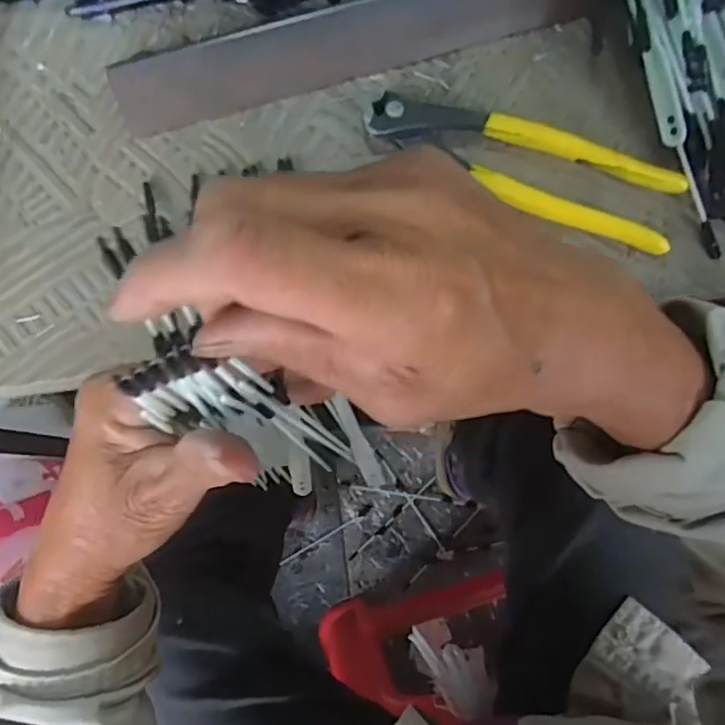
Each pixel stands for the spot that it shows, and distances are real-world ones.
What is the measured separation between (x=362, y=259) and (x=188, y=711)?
0.438m

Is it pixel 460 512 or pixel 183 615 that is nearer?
pixel 183 615

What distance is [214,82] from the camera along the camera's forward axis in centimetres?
32.6

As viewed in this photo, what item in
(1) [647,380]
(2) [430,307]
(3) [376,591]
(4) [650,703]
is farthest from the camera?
(3) [376,591]

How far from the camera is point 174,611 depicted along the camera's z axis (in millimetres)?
470

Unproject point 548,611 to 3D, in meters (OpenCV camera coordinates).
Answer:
(0.146, 0.196, 0.481)

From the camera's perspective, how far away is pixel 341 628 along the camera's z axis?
961 mm

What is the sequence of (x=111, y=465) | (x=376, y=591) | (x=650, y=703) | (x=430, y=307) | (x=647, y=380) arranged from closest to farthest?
(x=430, y=307) → (x=647, y=380) → (x=111, y=465) → (x=650, y=703) → (x=376, y=591)

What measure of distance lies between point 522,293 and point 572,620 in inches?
15.69

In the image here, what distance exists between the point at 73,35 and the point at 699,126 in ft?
1.118

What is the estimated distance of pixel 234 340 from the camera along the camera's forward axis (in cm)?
15.7

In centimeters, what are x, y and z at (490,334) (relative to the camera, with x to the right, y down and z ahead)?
(2.9, -0.6, 13.9)

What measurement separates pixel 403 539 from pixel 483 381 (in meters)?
0.957

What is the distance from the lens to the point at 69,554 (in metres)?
0.225

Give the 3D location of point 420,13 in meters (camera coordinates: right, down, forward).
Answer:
(0.031, -0.186, 0.327)

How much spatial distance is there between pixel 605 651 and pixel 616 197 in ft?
1.064

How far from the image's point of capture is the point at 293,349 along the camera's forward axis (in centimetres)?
15.6

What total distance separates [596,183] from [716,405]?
0.544 ft

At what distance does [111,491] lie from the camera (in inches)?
8.55

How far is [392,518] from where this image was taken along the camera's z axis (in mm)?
1060

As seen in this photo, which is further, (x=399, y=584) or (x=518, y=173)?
(x=399, y=584)

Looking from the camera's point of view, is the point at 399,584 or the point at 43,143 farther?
the point at 399,584

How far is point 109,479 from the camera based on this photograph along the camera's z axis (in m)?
0.216
